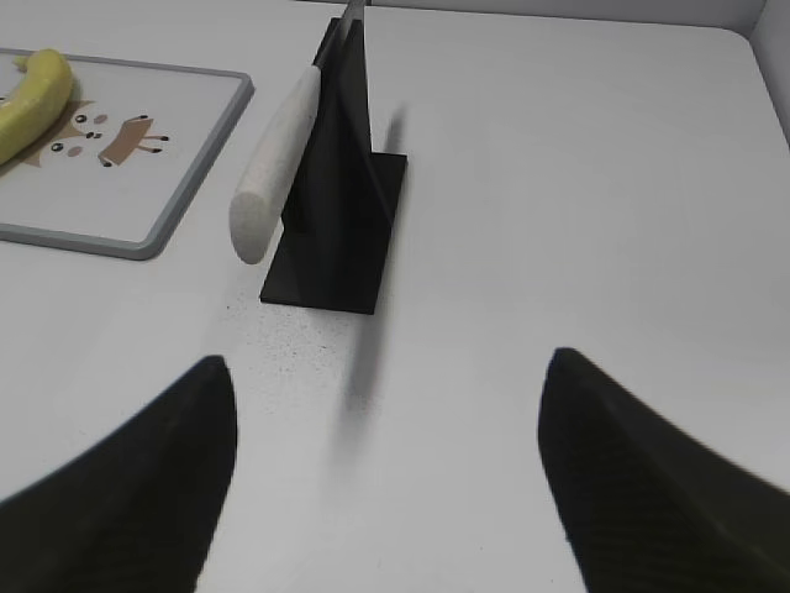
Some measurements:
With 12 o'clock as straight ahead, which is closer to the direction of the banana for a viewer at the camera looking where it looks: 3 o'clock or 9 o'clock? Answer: 9 o'clock
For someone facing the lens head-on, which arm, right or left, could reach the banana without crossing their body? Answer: right
